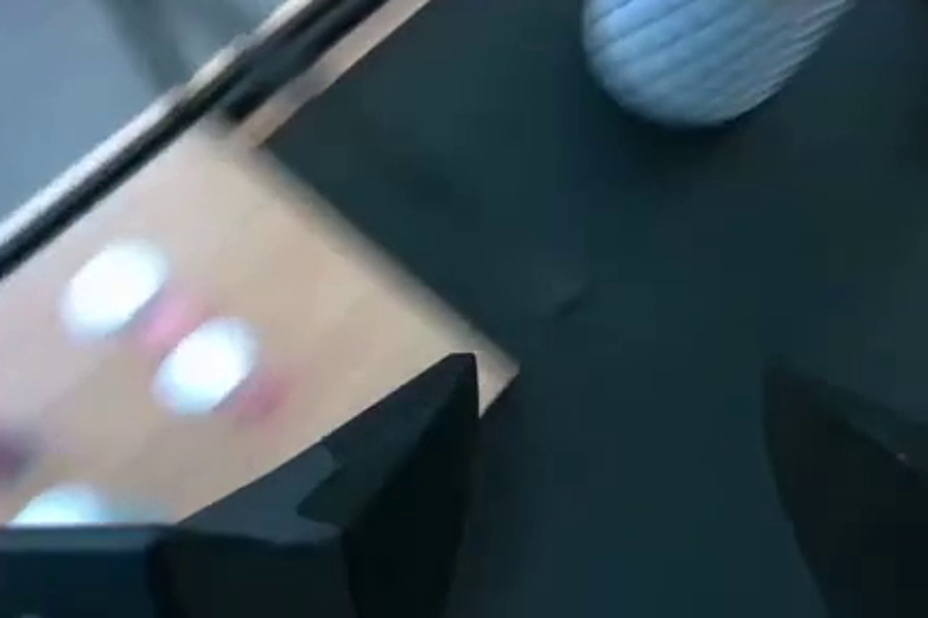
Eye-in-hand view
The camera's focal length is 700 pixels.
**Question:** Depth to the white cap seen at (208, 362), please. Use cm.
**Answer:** About 29.9 centimetres

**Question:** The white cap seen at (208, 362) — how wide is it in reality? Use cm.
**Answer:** About 3.1 centimetres

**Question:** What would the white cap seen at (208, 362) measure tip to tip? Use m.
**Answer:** About 0.045 metres

